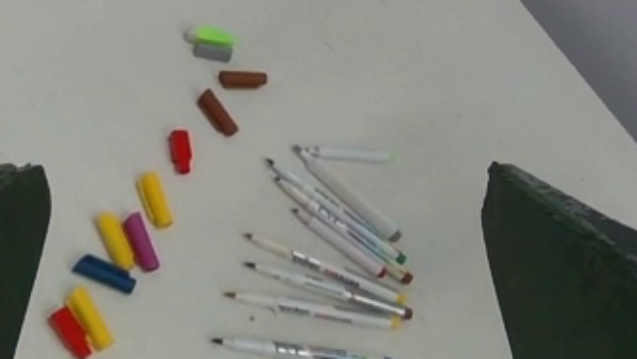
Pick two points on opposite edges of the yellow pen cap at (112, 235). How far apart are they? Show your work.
Physical size ≈ 4.1 cm
Opposite edges: (103, 214), (128, 268)
Size in pixels = √((128 − 103)² + (268 − 214)²) = 60 px
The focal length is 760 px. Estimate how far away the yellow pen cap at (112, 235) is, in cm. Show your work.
Depth = focal length × physical size ÷ size in pixels = 760 × 4.1 ÷ 60 = 51.9 cm
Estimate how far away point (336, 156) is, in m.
0.626
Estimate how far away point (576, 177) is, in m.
0.716
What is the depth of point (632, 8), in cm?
80.7
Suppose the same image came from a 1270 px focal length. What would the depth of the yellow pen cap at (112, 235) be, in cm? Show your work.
Depth = focal length × physical size ÷ size in pixels = 1270 × 4.1 ÷ 60 = 86.8 cm
